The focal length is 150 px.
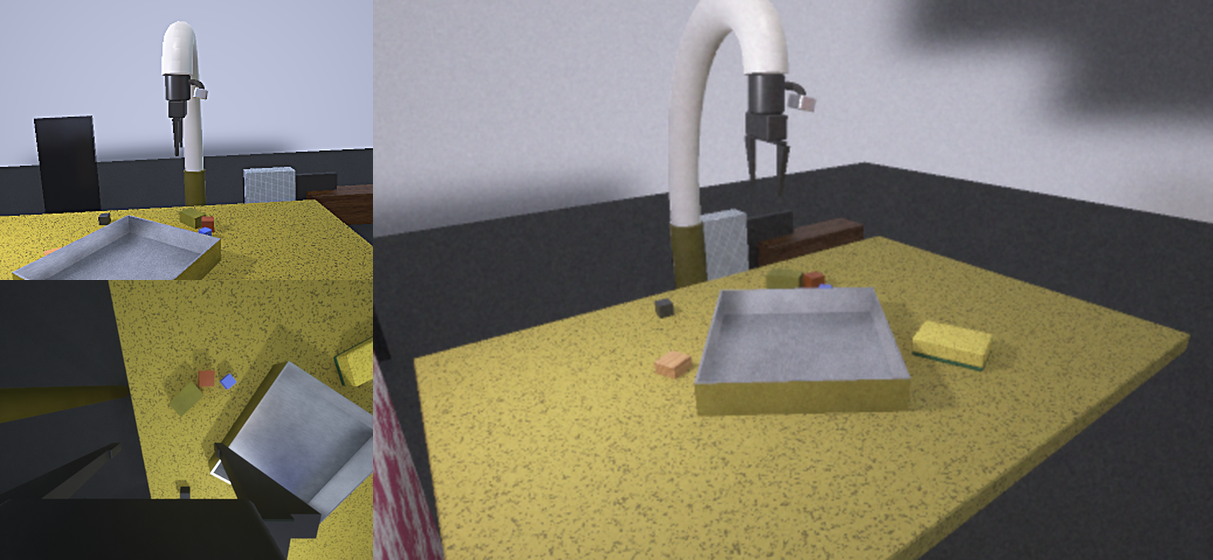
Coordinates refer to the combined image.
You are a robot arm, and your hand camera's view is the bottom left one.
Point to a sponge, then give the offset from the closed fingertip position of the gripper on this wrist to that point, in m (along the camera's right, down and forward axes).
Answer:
(355, 364), offset (0.337, -0.131, 0.127)

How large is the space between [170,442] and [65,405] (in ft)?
1.514

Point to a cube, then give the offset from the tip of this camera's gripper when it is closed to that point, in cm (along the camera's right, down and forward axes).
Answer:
[228,381], offset (10.4, -10.4, 14.9)

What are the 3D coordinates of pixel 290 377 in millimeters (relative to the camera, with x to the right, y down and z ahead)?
(220, -89, 308)

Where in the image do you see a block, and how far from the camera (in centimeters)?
(185, 399), 29.9 centimeters

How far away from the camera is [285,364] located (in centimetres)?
26.4

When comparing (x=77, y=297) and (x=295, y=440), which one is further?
(x=77, y=297)

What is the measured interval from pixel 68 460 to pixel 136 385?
1.339 metres

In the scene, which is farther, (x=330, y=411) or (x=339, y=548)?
(x=339, y=548)

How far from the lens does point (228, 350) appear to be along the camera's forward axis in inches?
11.87

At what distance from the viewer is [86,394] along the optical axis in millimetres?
639

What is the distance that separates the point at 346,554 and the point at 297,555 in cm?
14.2

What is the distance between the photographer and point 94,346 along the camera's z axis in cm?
101.1

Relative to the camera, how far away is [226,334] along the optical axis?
29.5 cm

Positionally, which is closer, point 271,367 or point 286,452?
point 271,367

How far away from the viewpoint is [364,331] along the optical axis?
0.286m

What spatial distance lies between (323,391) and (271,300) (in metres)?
0.203

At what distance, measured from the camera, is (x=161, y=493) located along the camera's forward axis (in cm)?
39.1

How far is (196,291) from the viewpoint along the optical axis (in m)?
0.278

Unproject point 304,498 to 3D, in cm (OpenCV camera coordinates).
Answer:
(30.6, 20.2, 37.8)

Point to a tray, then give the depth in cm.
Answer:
[303,438], 33.9 cm
